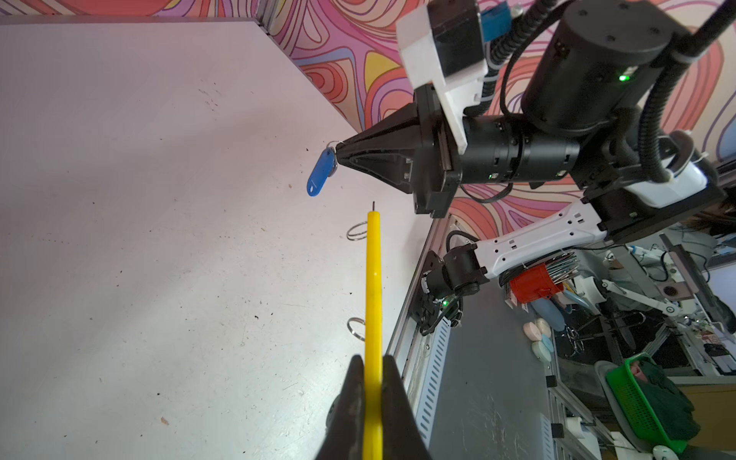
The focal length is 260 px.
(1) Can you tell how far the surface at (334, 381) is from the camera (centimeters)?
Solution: roughly 38.6 cm
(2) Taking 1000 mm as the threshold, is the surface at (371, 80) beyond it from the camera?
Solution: no
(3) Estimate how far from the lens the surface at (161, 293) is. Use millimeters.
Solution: roughly 313 mm
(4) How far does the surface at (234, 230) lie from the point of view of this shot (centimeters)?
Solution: roughly 39.9 cm
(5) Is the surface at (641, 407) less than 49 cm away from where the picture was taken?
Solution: no
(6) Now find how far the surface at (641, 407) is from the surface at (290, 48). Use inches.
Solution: roughly 63.6 in
